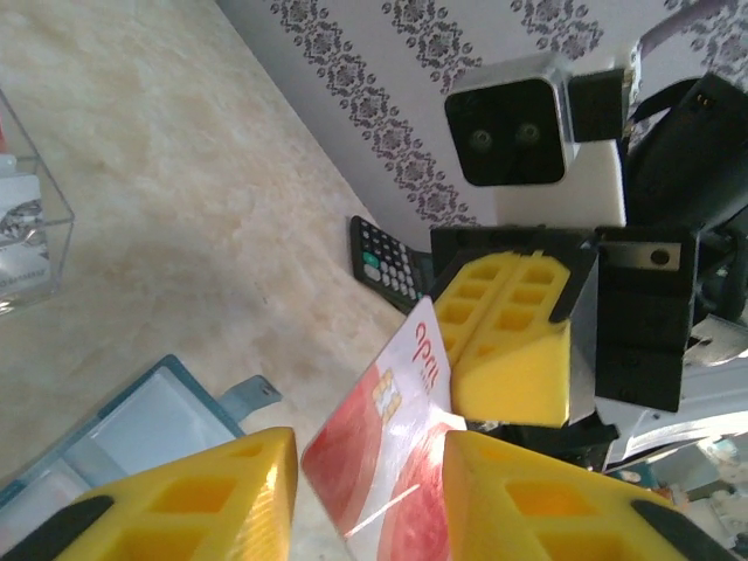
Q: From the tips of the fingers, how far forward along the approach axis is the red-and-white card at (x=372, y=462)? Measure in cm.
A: 0.6 cm
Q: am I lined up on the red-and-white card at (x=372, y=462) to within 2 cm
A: yes
